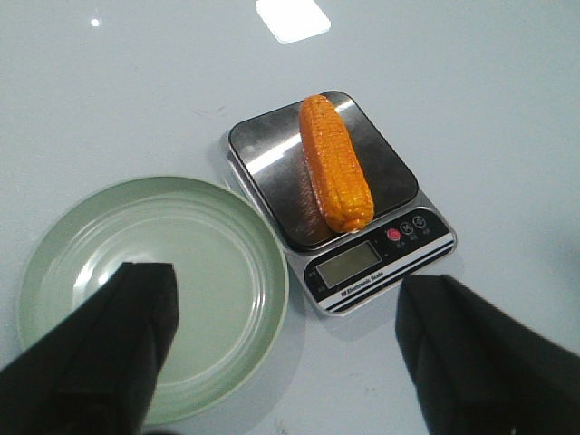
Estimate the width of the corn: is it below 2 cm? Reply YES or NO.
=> NO
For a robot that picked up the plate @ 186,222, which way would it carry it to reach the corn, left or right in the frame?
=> right
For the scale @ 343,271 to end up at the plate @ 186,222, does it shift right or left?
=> left
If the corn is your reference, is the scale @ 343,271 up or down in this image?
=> down
